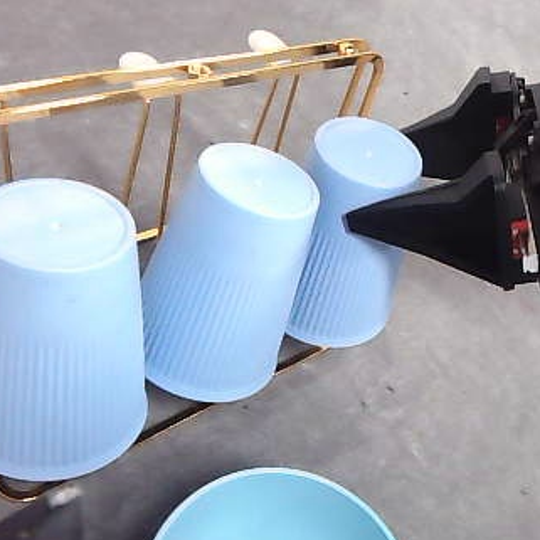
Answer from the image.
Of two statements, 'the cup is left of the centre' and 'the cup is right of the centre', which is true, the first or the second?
The first
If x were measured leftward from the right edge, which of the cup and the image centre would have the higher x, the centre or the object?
The object
